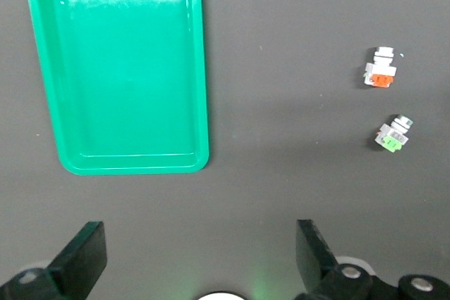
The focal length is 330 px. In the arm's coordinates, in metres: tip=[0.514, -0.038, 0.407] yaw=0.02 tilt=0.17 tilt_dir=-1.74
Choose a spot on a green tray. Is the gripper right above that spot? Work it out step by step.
Green tray: pixel (122, 73)
Where the gripper would land: (223, 93)
Offset right in the image ≈ -0.171 m
Offset up in the image ≈ 0.039 m
Image right, in the arm's axes = (cos(yaw), sin(yaw)) = (cos(0.02), sin(0.02)) = (1.000, 0.020)
Image up, in the arm's axes = (-sin(yaw), cos(yaw)) = (-0.020, 1.000)
Move = offset right × image right + offset up × image up = -0.171 × (1.000, 0.020) + 0.039 × (-0.020, 1.000) = (-0.172, 0.036) m
Goal = tip + move = (0.514, -0.038) + (-0.172, 0.036) = (0.342, -0.002) m
Distance to move = √((-0.172)² + 0.036²) = 0.176 m
Lined up (within 0.02 m)? 0.176 ≥ 0.02, so no
